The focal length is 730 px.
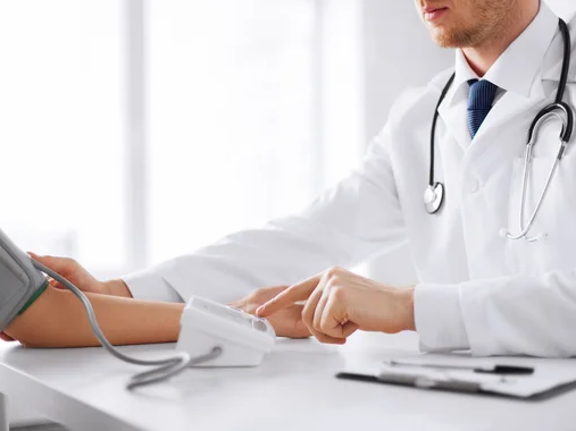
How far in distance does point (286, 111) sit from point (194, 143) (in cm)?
49

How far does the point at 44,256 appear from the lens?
1024 millimetres

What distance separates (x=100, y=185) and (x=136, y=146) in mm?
197

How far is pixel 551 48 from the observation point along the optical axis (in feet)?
3.95

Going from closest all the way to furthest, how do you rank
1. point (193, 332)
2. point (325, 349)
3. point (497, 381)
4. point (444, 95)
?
point (497, 381)
point (193, 332)
point (325, 349)
point (444, 95)

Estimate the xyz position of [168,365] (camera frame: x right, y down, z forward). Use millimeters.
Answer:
(-106, 134, 651)

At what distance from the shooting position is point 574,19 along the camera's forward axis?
1229mm

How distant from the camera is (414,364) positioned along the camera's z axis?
67cm

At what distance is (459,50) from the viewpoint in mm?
1334

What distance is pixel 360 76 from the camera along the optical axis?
117 inches

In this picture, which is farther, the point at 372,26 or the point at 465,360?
the point at 372,26

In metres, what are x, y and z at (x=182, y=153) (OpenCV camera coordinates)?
(-0.41, -0.24, 2.86)

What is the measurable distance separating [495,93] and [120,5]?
6.13ft

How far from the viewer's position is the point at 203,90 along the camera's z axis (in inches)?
115

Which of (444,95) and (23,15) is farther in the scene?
(23,15)

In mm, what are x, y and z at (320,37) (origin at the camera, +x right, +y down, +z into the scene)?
(146, -785, 3223)

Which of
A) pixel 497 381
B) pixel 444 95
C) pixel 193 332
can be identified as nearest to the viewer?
pixel 497 381

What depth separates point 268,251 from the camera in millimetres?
1320

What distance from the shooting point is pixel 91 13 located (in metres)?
2.68

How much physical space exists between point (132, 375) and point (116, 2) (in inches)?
91.6

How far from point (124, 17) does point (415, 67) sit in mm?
1184

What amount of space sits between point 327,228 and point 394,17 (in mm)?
1844
